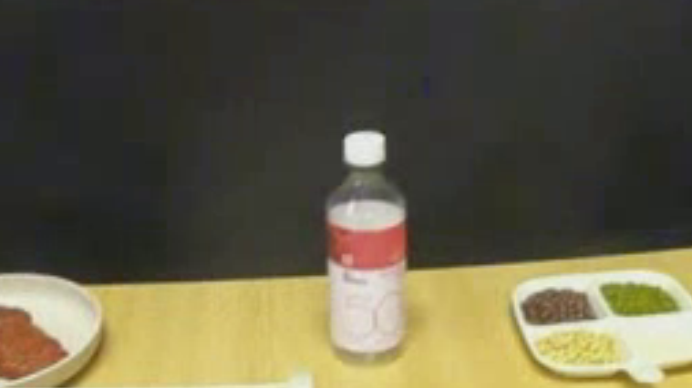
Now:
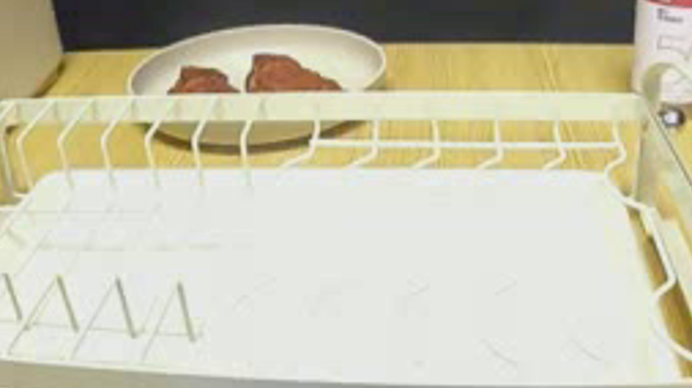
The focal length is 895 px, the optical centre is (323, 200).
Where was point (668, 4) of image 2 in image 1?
[352, 267]
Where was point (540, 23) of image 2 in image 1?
[262, 258]
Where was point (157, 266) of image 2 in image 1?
out of view
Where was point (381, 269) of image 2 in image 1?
out of view
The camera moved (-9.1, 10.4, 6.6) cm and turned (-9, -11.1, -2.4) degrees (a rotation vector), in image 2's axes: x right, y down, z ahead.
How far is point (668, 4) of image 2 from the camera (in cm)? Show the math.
Same point in image 1: (352, 267)
Lens distortion: too large to triangulate
Depth by eye ≈ 56.0 cm
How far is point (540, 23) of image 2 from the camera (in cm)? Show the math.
Same point in image 1: (262, 258)
Lens distortion: too large to triangulate
Depth by eye ≈ 81.7 cm
